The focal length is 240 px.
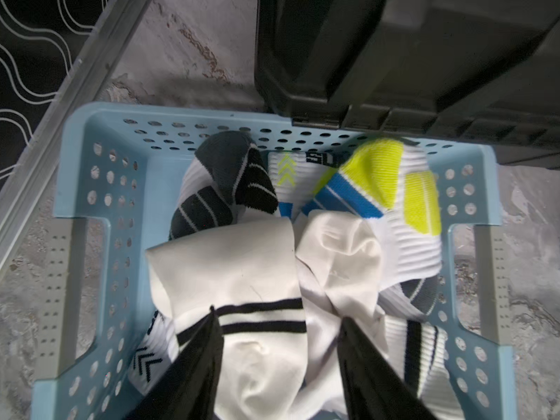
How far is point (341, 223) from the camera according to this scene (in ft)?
0.528

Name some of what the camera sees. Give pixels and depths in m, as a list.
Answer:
- yellow-patched sock (378,175): 0.160 m

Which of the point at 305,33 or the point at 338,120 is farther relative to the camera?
the point at 338,120

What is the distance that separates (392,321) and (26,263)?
30.1 centimetres

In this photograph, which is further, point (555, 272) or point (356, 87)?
point (555, 272)

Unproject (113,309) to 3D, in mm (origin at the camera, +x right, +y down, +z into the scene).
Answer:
(-120, 67, 174)

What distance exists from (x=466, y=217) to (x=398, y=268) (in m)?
0.079

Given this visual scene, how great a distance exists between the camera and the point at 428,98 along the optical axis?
0.436 ft

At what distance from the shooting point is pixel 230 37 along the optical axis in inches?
9.44

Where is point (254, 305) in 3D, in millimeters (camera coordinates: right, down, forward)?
(-15, 52, 142)

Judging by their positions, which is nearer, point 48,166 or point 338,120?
point 338,120

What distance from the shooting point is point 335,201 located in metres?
0.176

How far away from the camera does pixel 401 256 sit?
0.545 ft

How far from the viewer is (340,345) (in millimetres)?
97

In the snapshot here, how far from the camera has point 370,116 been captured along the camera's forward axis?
141 millimetres

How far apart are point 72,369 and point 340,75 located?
0.686ft

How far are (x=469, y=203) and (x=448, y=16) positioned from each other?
152 millimetres

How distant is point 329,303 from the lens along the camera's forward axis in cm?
15.6
